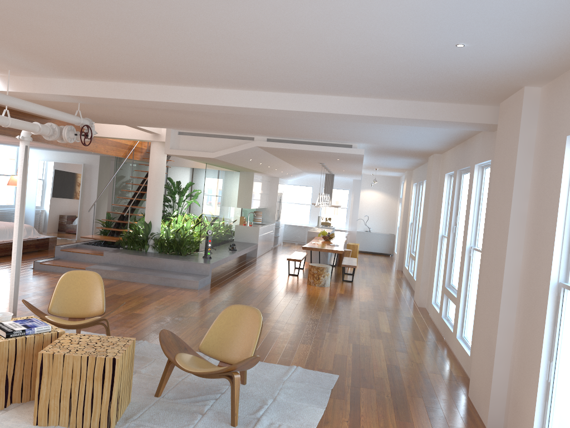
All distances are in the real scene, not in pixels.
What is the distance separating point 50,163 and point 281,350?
10.6m

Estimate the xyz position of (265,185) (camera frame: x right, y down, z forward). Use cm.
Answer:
(-59, -86, 1507)

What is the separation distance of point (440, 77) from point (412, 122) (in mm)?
1197

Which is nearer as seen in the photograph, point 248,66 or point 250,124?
point 248,66

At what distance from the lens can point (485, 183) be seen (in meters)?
5.85

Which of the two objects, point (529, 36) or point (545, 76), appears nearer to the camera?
point (529, 36)

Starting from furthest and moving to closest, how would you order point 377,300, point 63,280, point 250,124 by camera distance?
point 377,300, point 250,124, point 63,280

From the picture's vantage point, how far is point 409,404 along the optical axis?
4413 millimetres

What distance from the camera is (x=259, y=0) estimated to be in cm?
269

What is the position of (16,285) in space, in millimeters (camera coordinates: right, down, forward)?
(-3239, 863, 5953)

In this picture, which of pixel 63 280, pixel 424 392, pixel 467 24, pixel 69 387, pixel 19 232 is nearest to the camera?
pixel 467 24

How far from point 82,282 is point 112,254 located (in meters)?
4.13

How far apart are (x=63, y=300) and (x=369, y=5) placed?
4246mm

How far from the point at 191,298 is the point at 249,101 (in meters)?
3.77

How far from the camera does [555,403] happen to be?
10.8 ft

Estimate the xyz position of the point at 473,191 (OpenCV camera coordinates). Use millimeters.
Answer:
(2291, -267, 5985)

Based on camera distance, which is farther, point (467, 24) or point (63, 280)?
point (63, 280)

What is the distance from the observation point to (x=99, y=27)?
3.43 m

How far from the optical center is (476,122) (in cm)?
480

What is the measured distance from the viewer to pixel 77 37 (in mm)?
3736

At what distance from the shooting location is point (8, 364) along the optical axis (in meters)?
3.62

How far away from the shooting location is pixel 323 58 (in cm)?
368

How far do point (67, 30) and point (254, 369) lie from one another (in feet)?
11.2
